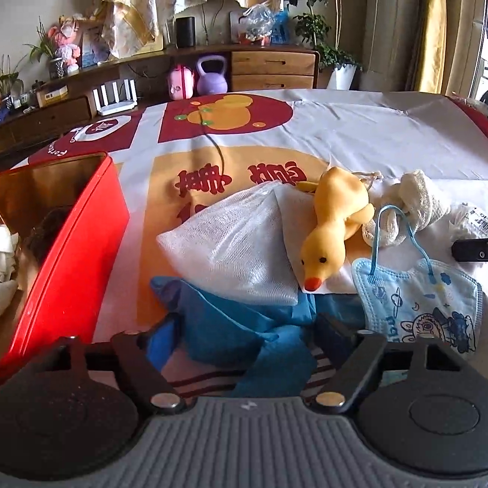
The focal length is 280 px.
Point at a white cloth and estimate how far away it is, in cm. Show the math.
Pixel: (229, 249)
Edge pixels: (168, 260), (282, 243)
Apparent size = √((282 - 168)² + (260 - 243)²) = 115 px
Actual size ≈ 7.3 cm
Distance = focal length × actual size / apparent size = 280 × 7.3 / 115 = 17.8 cm
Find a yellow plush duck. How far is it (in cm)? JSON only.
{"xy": [341, 205], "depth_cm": 18.6}
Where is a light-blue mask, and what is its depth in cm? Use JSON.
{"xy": [435, 298], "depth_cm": 15.8}
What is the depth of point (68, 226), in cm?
13.3
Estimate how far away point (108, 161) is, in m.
0.184
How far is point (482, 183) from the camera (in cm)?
28.6
